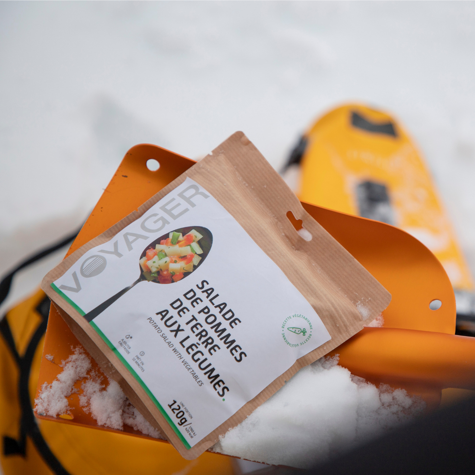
Measured side to side, is the kraft paper packaging seen at (212, 296) larger than 250 mm? Answer in JSON.
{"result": false}

